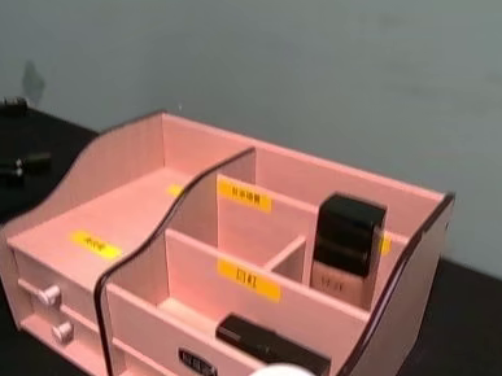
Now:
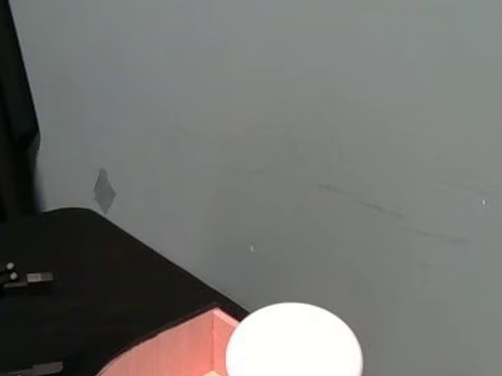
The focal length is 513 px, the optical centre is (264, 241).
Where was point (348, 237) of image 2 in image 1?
[259, 76]
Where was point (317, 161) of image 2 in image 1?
[229, 14]
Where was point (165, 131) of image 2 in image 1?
[91, 11]
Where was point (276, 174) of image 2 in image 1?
[196, 32]
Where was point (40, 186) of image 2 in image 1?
out of view
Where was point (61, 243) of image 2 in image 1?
[0, 129]
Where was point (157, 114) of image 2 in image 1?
out of view
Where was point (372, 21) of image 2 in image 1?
out of view
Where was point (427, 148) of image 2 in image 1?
out of view
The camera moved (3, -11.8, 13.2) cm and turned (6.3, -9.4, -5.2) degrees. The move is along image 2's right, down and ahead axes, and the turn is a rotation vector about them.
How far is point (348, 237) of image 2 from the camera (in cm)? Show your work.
Match in image 1: (259, 76)
Lens distortion: small
Without the rotation = (259, 76) rotated by (-6.3, 9.4, 5.2) degrees = (355, 139)
Shift in y = 139 - 237 = -98 px
Pixels from centre = 139 - 241 = -102 px
Depth = (focal length × move down - pixels from centre × move ahead) / shift = (513 × (-11.8) - (-102) × 13.2) / (-98) = (-6053.4 - (-1346.4)) / (-98) = -4707 / (-98) = 48.0 cm
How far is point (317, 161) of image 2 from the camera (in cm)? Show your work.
Match in image 1: (229, 14)
Lens distortion: small
Without the rotation = (229, 14) rotated by (-6.3, 9.4, 5.2) degrees = (331, 79)
Shift in y = 79 - 161 = -82 px
Pixels from centre = 79 - 241 = -162 px
Depth = (focal length × move down - pixels from centre × move ahead) / shift = (513 × (-11.8) - (-162) × 13.2) / (-82) = (-6053.4 - (-2138.4)) / (-82) = -3915 / (-82) = 47.7 cm
